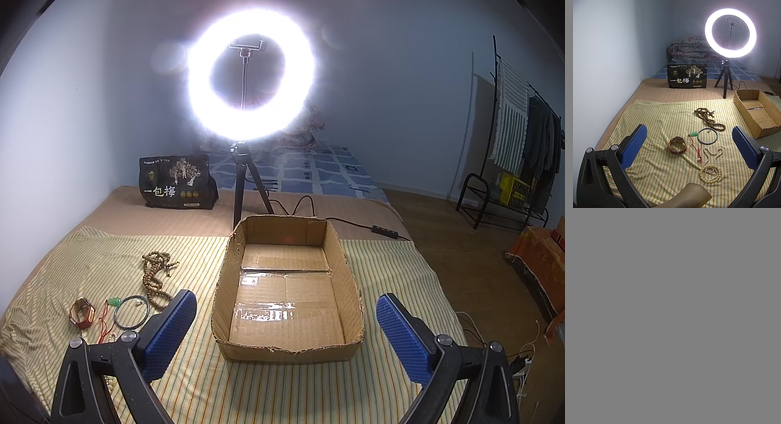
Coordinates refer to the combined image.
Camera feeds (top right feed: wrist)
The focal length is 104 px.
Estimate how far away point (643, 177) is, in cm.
20.7
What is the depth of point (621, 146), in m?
0.064
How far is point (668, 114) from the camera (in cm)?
44.0
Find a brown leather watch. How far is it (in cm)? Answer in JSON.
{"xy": [677, 144], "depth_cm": 31.8}
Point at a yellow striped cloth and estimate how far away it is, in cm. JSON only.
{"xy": [658, 118], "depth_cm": 41.5}
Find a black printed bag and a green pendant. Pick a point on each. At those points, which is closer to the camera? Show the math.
Black printed bag: at (687, 76), depth ~ 60.9 cm
Green pendant: at (694, 134), depth ~ 34.9 cm
Compare the depths: 34.9 < 60.9
Closer: green pendant
